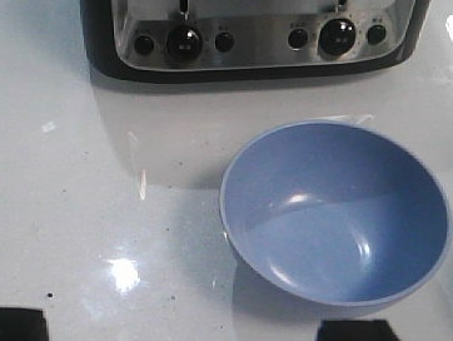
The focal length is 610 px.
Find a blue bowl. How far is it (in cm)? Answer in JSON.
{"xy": [332, 211], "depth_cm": 41.9}
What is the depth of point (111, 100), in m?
0.492
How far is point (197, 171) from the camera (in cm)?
45.0
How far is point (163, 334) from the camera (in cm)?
37.3
